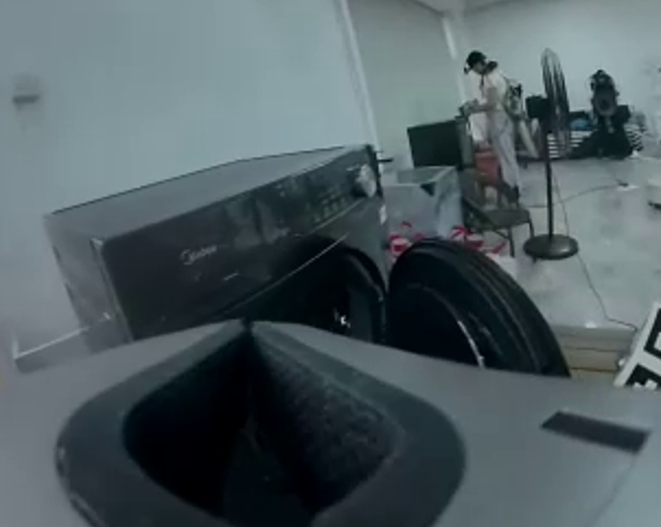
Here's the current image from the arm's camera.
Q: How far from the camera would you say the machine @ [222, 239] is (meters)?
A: The machine @ [222, 239] lies at roughly 0.42 meters from the camera.
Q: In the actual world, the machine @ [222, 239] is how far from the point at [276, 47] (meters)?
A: As the crow flies, the machine @ [222, 239] to the point at [276, 47] is 1.58 meters.
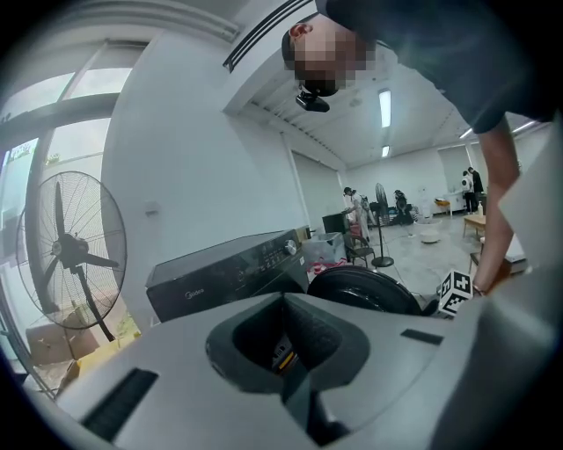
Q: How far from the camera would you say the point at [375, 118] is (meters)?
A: The point at [375, 118] lies at roughly 2.15 meters from the camera.
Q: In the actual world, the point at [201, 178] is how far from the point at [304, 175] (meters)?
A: As the crow flies, the point at [201, 178] to the point at [304, 175] is 2.30 meters.
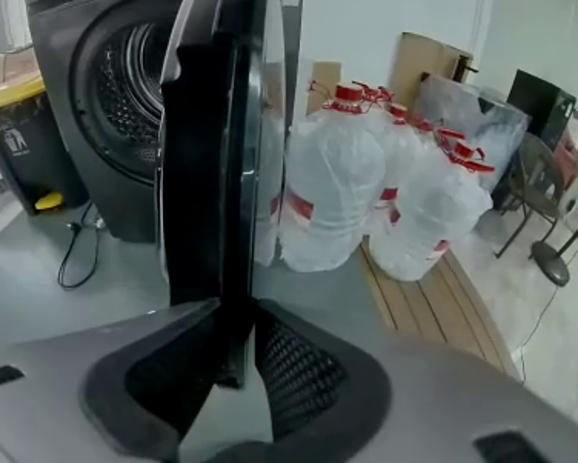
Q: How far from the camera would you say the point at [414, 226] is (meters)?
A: The point at [414, 226] lies at roughly 0.77 meters from the camera.
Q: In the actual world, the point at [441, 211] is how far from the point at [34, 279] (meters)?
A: As the crow flies, the point at [441, 211] to the point at [34, 279] is 1.41 meters.
